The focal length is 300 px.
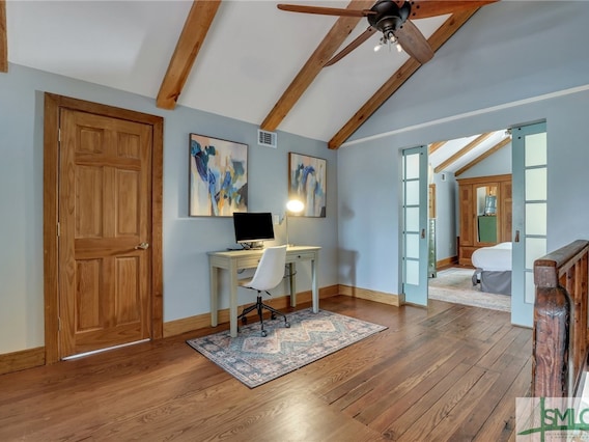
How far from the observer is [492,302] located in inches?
169

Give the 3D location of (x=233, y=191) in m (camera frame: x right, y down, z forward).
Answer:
(-0.74, -0.36, 3.59)

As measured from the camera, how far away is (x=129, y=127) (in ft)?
9.42

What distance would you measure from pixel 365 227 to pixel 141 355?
10.9 ft

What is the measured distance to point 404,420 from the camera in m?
1.77

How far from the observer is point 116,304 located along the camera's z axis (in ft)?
9.22

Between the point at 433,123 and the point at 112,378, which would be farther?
the point at 433,123

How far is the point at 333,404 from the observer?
1927 millimetres

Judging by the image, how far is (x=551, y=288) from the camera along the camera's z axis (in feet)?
3.90

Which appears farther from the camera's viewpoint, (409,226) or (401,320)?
(409,226)

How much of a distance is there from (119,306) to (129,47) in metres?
2.37

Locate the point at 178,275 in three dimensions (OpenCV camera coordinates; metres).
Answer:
(-1.25, 0.59, 3.18)

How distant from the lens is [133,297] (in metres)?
2.91

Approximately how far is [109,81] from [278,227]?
245 cm

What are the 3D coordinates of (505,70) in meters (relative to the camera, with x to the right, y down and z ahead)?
(2.36, -1.69, 3.35)

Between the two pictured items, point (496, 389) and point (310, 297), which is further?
point (310, 297)

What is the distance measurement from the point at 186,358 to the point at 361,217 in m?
3.14

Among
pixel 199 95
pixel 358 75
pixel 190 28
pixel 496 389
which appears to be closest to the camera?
pixel 496 389

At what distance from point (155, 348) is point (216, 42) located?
2.95 m

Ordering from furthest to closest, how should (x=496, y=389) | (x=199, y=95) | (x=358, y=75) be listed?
(x=358, y=75), (x=199, y=95), (x=496, y=389)

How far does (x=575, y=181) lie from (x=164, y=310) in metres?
4.27

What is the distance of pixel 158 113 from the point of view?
305 cm

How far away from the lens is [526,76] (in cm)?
320
